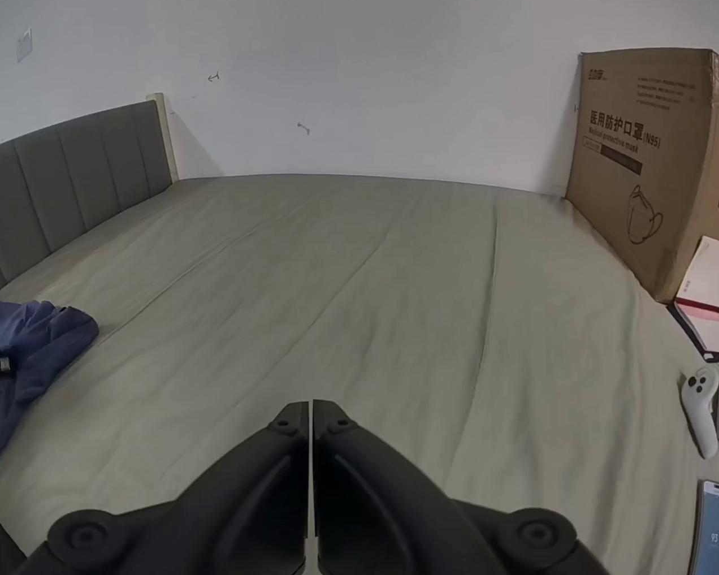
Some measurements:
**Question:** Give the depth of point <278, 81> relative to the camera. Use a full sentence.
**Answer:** The distance between the lens and point <278, 81> is 90.2 centimeters.

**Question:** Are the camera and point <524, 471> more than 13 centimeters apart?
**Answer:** Yes.

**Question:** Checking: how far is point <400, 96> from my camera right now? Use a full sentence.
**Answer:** Judging by eye, point <400, 96> is 89.1 centimeters from the camera.

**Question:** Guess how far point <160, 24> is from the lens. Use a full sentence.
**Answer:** In this image, the depth of point <160, 24> is roughly 77.3 centimeters.

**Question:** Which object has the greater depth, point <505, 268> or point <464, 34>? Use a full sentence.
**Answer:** Of the two, point <505, 268> and point <464, 34>, the farther is point <464, 34>.

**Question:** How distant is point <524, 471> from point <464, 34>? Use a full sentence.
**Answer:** The segment joining point <464, 34> and point <524, 471> has a length of 105.5 centimeters.

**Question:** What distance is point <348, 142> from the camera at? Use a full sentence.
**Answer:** In camera coordinates, point <348, 142> has a depth of 99.9 centimeters.

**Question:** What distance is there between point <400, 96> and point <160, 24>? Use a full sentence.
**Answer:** The direct distance between point <400, 96> and point <160, 24> works out to 96.1 centimeters.

